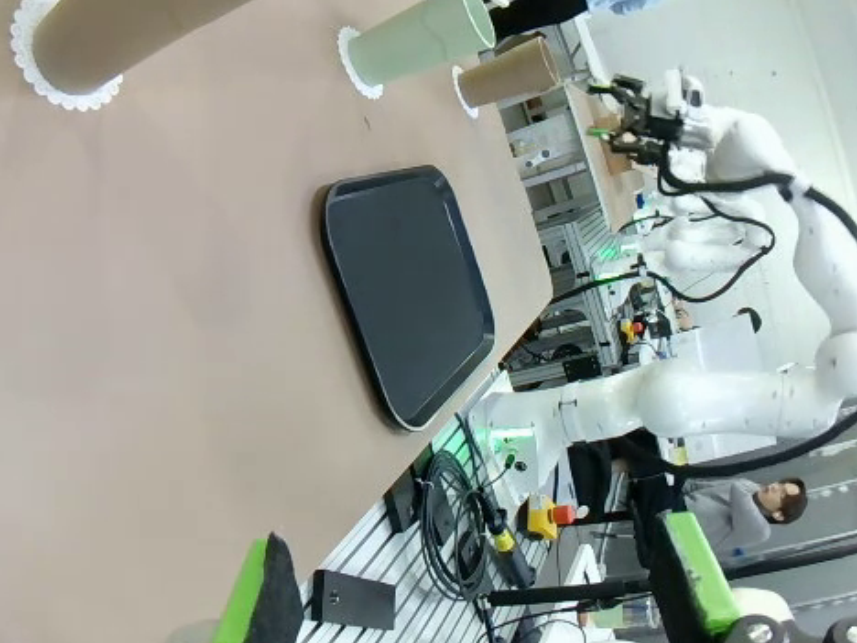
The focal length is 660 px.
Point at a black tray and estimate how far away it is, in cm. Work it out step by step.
Position in the image: (401, 259)
Edge pixels: (374, 176), (448, 397)
Size in the image = sqrt((448 - 374)^2 + (397 - 176)^2) = 233 px
Real size: about 26.4 cm
Distance from the camera = focal length * real size / size in the image = 660 * 26.4 / 233 = 74.8 cm
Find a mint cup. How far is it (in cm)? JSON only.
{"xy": [445, 26], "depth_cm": 66.8}
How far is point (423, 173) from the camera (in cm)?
83.1
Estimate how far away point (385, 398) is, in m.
0.621
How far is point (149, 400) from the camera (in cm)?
39.1
